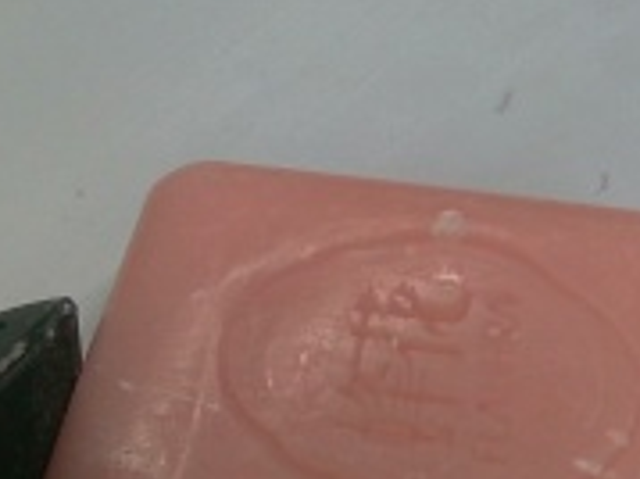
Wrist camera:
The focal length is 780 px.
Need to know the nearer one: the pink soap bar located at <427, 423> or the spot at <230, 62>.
the pink soap bar located at <427, 423>
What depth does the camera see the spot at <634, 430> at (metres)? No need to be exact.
approximately 0.07m
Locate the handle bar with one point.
not found
